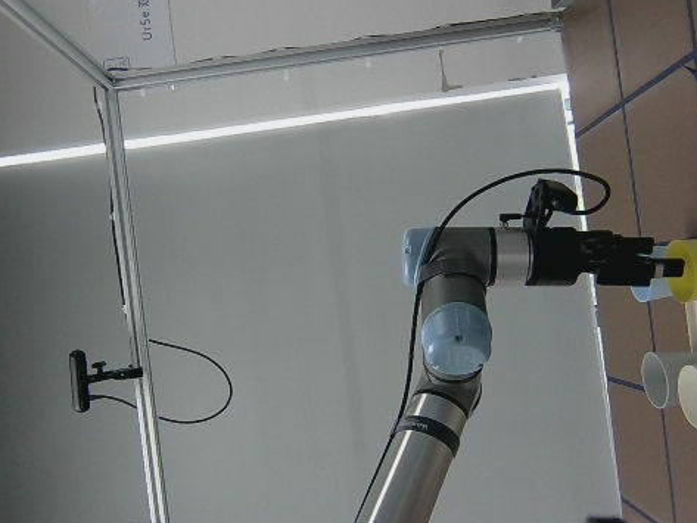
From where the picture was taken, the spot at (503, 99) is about 2.36 m away.
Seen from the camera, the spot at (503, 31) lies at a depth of 1.38 m.
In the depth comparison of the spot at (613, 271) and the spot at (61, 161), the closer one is the spot at (613, 271).
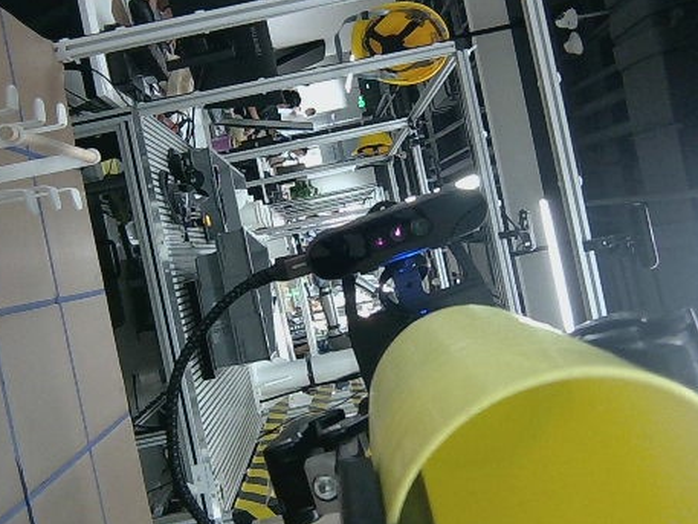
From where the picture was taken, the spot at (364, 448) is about 0.26 m away.
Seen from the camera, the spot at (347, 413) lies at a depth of 0.28 m.
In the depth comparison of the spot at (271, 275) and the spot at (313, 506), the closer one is the spot at (313, 506).
